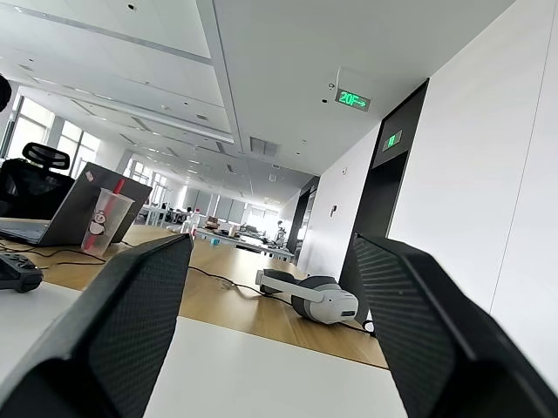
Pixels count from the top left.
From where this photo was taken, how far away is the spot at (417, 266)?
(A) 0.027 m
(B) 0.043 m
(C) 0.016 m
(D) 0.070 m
D
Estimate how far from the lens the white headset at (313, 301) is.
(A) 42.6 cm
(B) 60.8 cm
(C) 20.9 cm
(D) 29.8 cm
B
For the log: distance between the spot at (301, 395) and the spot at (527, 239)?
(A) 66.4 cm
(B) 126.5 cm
B
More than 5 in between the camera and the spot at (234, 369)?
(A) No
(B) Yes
B
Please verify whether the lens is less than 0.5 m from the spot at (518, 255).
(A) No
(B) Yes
A
